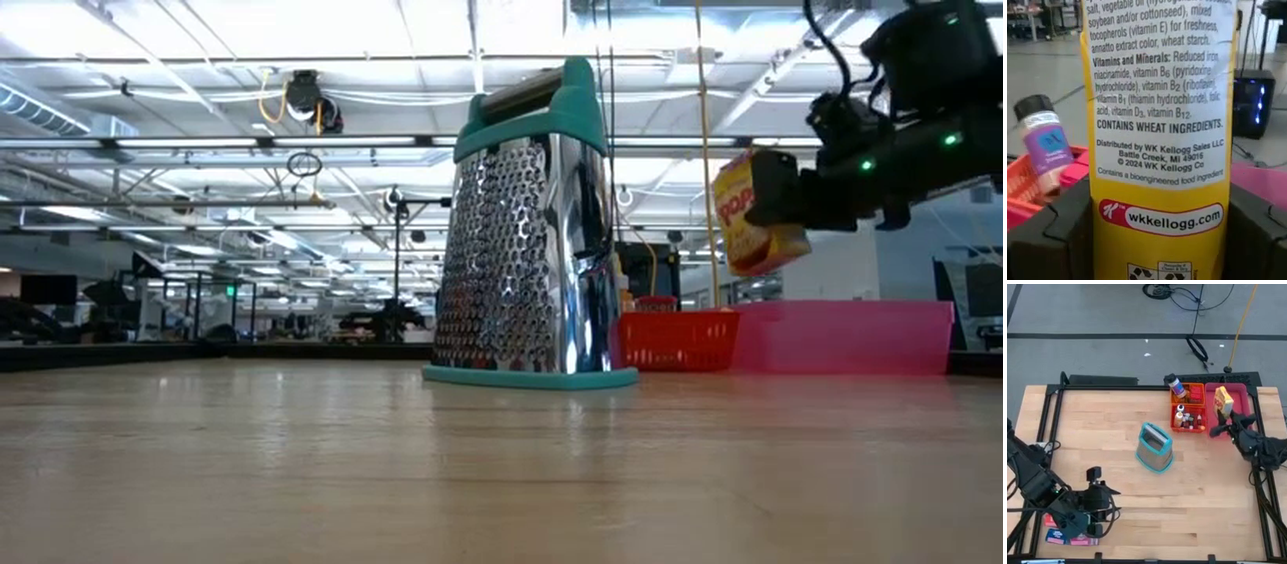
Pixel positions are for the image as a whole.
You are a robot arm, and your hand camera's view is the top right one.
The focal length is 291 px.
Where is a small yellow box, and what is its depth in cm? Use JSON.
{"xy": [1159, 120], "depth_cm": 6.7}
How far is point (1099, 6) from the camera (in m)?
0.069
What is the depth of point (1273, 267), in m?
0.058
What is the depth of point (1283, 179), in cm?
27.1
